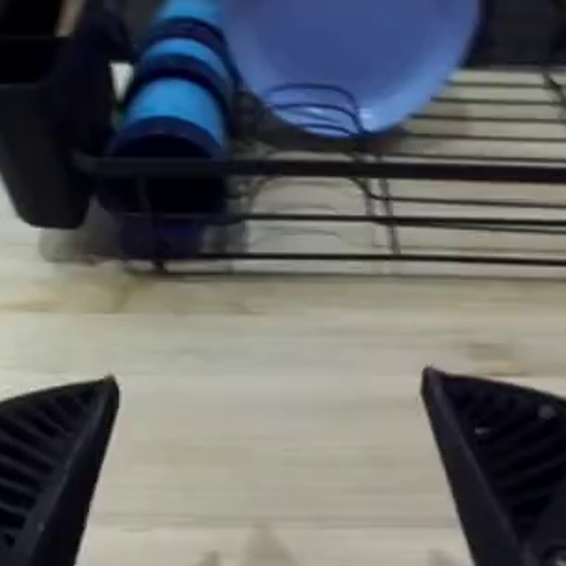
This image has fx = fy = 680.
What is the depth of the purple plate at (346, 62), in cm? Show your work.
True size ≈ 15.6 cm
Opposite edges: (238, 68), (455, 68)
Apparent size = 455 - 238 = 217 px
Distance = focal length · true size / apparent size = 680 · 15.6 / 217 = 48.9 cm
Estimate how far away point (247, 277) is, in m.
0.435
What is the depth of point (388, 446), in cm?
35.2
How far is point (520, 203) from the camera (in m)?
0.492
